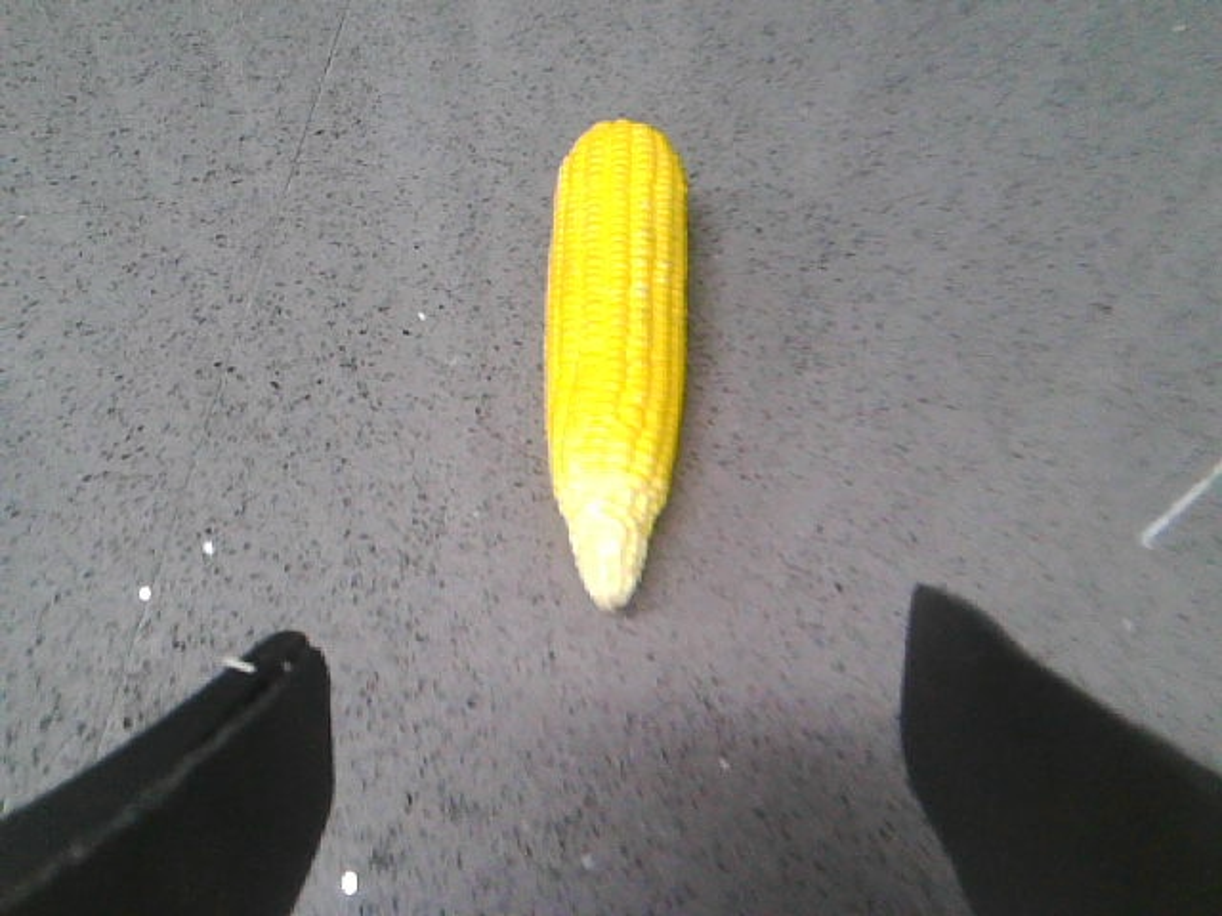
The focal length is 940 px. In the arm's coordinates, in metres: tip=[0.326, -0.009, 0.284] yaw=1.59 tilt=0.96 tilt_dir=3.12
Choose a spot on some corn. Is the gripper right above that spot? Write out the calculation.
Corn: pixel (617, 266)
Going straight down, the gripper lands at: (592, 907)
Gap right in the picture ≈ 0.006 m
Gap up in the picture ≈ 0.182 m
Picture right, in the arm's axes = (cos(yaw), sin(yaw)) = (cos(1.59), sin(1.59)) = (-0.019, 1.000)
Picture up, in the arm's axes = (-sin(yaw), cos(yaw)) = (-1.000, -0.019)
Move = gap right × picture right + gap up × picture up = 0.006 × (-0.019, 1.000) + 0.182 × (-1.000, -0.019) = (-0.182, 0.003) m
Target = tip + move = (0.326, -0.009) + (-0.182, 0.003) = (0.144, -0.006) m
Length of the move = √((-0.182)² + 0.003²) = 0.182 m
Lined up (within 0.02 m)? 0.182 ≥ 0.02, so no
